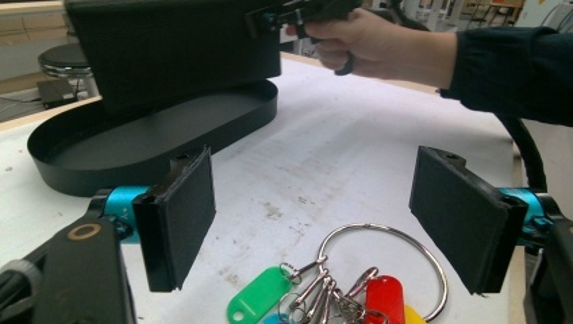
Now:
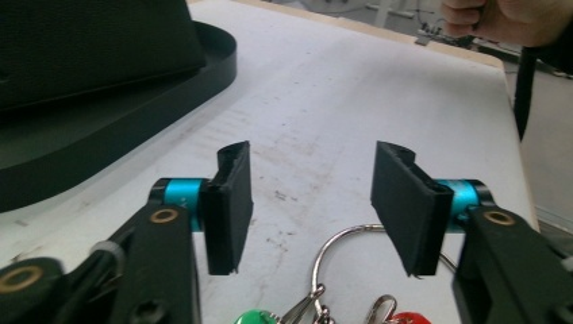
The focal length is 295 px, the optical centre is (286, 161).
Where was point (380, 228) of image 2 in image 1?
[377, 227]
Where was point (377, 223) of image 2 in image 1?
[375, 223]
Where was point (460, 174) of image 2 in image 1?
hidden
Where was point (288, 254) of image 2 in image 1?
[304, 237]
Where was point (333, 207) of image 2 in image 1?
[341, 210]
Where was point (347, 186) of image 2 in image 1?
[355, 197]
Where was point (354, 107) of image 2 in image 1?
[369, 141]
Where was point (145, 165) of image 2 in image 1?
hidden
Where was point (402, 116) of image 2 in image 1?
[409, 150]
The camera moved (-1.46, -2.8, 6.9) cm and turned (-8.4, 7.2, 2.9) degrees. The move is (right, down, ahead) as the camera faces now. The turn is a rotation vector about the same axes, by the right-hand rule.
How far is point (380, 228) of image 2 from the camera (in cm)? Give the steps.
Match in image 1: (377, 227)
Lens distortion: small
Corrected for the turn = (377, 227) rotated by (8.4, -7.2, -2.9) degrees = (338, 178)
Parallax in y = 178 - 228 = -50 px
Pixels from centre = 178 - 161 = 17 px
Depth = (focal length * move down - pixels from centre * move ahead) / parallax = (295 * (-2.8) - 17 * 6.9) / (-50) = (-826 - 117.3) / (-50) = -943.3 / (-50) = 18.9 cm
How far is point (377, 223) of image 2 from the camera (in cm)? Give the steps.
Match in image 1: (375, 223)
Lens distortion: small
Corrected for the turn = (375, 223) rotated by (8.4, -7.2, -2.9) degrees = (336, 174)
Parallax in y = 174 - 223 = -49 px
Pixels from centre = 174 - 161 = 13 px
Depth = (focal length * move down - pixels from centre * move ahead) / parallax = (295 * (-2.8) - 13 * 6.9) / (-49) = (-826 - 89.7) / (-49) = -915.7 / (-49) = 18.7 cm
